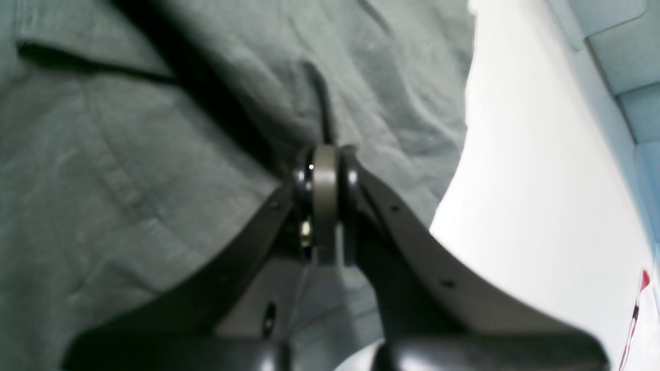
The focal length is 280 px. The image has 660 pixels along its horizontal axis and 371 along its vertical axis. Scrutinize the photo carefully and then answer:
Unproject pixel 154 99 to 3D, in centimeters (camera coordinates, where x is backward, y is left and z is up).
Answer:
(-11.7, 7.3, 3.6)

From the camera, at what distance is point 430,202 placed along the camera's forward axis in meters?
0.187

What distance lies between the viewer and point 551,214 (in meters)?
0.275

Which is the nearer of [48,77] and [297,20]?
[48,77]

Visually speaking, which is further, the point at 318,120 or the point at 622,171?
the point at 622,171

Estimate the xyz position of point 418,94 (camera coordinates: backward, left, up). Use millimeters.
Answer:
(-190, -60, 62)

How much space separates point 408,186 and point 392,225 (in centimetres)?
11.0

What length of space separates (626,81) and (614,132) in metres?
0.070

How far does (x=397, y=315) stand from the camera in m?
0.073

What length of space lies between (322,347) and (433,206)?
0.360 ft

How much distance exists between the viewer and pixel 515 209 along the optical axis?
24.3 centimetres

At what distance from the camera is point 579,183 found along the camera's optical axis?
0.319m

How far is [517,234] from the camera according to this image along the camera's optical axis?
0.791 feet

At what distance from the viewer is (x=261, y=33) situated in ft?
0.466

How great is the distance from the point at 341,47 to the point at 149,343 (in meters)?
0.170

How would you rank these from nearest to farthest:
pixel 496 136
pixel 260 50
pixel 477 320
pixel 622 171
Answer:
pixel 477 320 < pixel 260 50 < pixel 496 136 < pixel 622 171

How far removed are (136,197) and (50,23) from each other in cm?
7.1

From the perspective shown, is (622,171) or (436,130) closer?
(436,130)

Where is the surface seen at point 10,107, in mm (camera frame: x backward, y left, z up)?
(-93, 108, 27)

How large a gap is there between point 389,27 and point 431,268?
0.167m

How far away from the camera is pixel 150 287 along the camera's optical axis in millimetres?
108

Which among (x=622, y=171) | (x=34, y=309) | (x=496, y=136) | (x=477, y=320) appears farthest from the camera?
(x=622, y=171)

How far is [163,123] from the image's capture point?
117 mm
